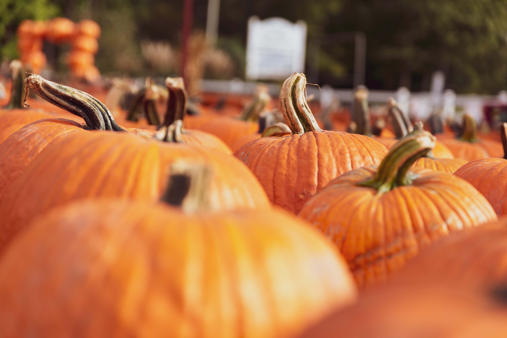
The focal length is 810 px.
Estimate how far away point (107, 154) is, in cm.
113.6
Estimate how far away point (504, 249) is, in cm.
106.1
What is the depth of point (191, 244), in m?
1.049
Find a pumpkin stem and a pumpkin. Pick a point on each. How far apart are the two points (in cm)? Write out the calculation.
Pumpkin stem: pixel (73, 103), depth ≈ 125.9 cm
Pumpkin: pixel (394, 211), depth ≈ 117.5 cm
Offset across the image ≈ 50.9 cm
Depth offset = 125.9 - 117.5 = 8.4 cm
Total distance = √(offset across the image² + depth offset²) = √(50.9² + 8.4²) = 51.6 cm
